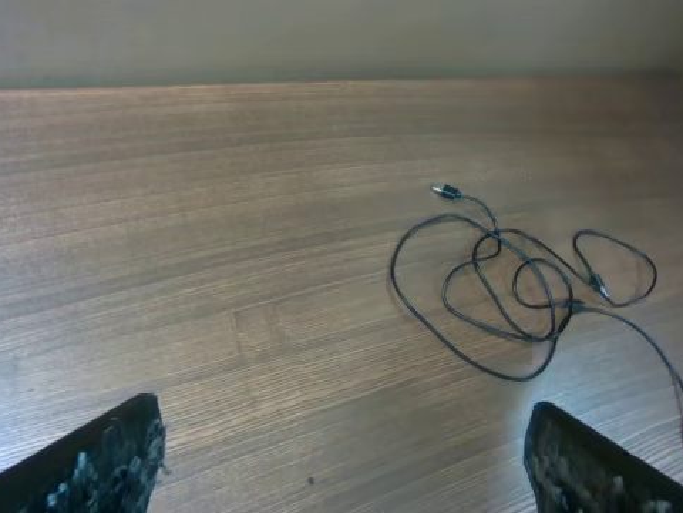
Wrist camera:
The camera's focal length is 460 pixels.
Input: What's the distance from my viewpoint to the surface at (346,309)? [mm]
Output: 441 millimetres
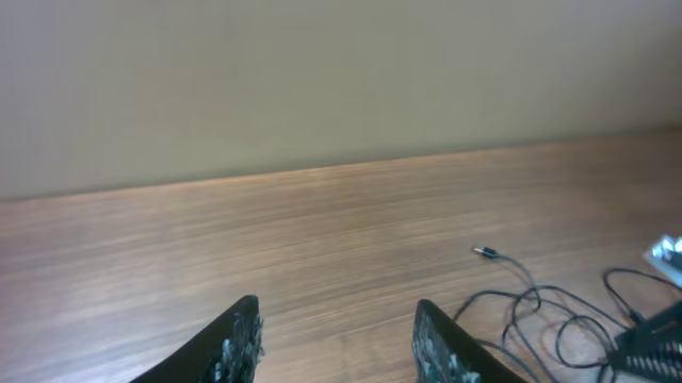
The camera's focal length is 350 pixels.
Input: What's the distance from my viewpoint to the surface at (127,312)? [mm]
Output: 409 millimetres
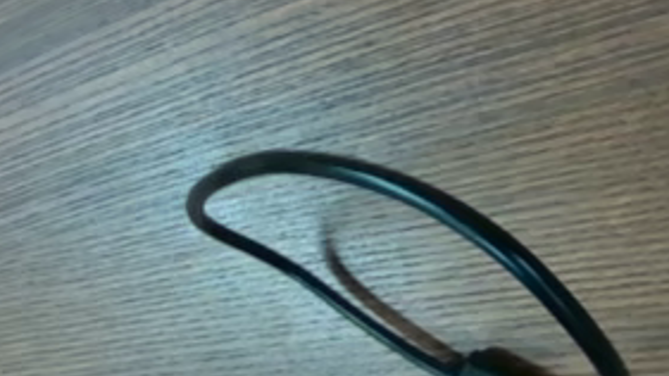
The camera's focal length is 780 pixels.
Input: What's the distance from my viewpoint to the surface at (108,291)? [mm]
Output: 220 millimetres
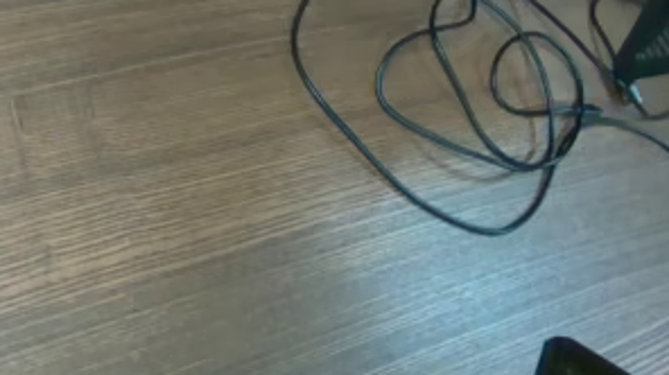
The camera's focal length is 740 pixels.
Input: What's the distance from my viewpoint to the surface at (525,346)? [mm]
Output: 449 millimetres
